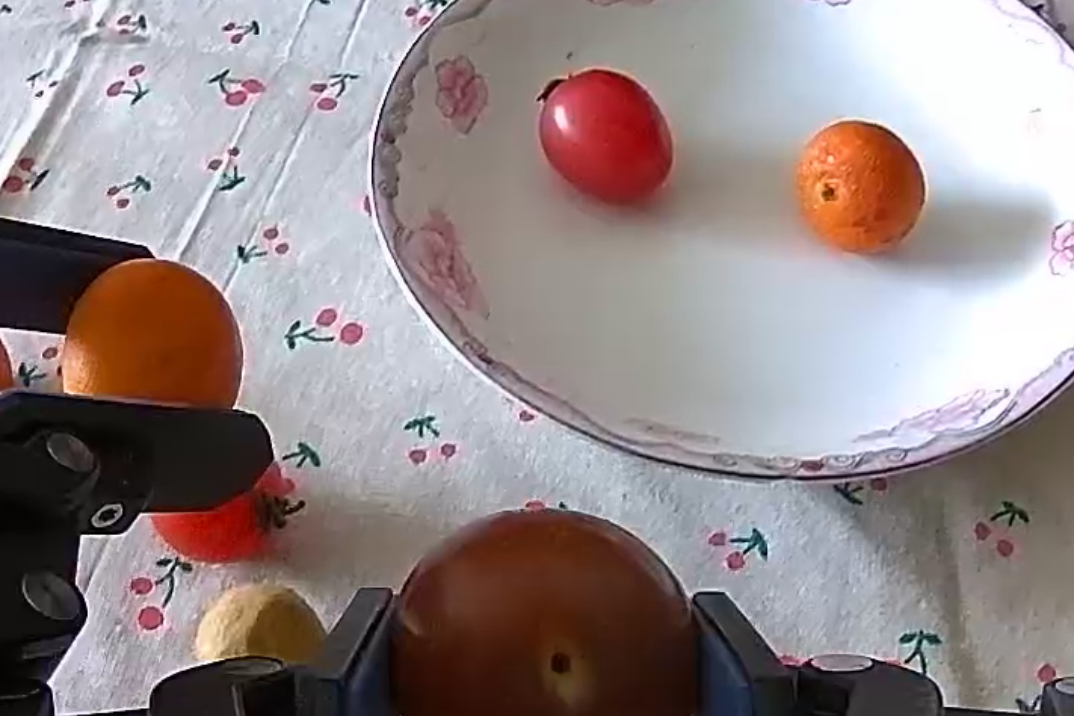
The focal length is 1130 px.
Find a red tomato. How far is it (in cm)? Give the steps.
Position in the image: (603, 129)
Edge pixels: (573, 74), (637, 203)
Size in the image = sqrt((637 - 573)^2 + (203 - 74)^2) = 144 px
Actual size: about 3.5 cm
Depth = focal length * actual size / size in the image = 1130 * 3.5 / 144 = 27.5 cm
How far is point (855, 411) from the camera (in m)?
0.23
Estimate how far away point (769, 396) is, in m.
0.24
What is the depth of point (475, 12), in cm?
28.9
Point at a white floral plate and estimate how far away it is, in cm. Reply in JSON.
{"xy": [686, 327], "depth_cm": 25.7}
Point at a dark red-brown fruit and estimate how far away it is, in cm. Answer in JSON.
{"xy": [544, 662], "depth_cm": 12.1}
